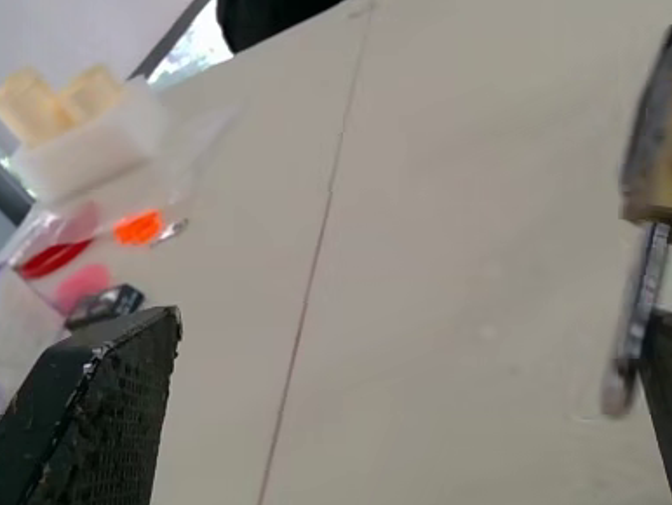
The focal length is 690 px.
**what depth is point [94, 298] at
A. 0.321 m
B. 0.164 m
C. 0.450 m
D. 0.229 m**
C.

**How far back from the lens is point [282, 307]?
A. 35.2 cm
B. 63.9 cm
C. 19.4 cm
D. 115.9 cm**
A.

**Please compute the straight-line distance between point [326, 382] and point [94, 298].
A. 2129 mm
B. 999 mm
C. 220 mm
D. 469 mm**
C.

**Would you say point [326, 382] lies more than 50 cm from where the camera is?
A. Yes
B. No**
B.

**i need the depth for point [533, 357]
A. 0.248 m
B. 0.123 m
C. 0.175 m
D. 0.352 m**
A.

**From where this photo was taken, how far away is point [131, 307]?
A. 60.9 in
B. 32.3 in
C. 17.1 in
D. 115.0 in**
C.

